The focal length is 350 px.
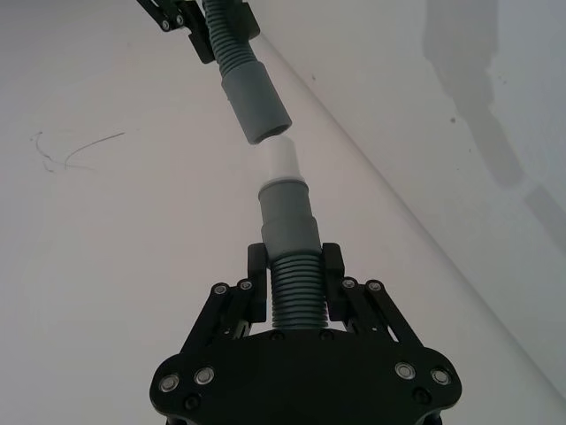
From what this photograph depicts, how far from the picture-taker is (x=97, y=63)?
626 mm

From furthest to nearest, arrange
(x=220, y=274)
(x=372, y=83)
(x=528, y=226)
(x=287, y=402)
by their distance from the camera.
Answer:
(x=220, y=274) > (x=372, y=83) > (x=528, y=226) > (x=287, y=402)

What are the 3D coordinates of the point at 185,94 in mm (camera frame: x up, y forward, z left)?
(210, 608, 170)

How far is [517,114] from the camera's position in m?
0.197

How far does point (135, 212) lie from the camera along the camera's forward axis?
50.7cm

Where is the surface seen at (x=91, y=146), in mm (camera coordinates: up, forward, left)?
(108, 553, 305)

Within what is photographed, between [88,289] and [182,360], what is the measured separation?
1.406 ft

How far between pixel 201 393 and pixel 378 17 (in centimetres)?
29.5

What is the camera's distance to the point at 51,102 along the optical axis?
1.933 ft

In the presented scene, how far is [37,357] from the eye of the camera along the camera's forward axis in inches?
16.79

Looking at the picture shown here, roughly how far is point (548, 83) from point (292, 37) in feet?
1.080

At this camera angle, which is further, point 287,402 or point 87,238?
point 87,238

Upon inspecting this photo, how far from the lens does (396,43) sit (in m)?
0.269

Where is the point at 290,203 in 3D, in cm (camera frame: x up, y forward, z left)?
(0.5, 16.9, -0.4)

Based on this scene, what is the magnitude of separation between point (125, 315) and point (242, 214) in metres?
0.203

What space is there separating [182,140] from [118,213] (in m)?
0.153

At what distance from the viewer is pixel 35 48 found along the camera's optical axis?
63.8 cm

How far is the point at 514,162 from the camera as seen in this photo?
208 millimetres

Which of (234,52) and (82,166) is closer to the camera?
(234,52)

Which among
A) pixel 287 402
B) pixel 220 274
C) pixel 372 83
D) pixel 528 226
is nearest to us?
pixel 287 402

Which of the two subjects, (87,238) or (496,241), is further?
(87,238)

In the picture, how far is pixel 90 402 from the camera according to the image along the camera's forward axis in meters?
0.408

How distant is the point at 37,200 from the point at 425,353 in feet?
1.902
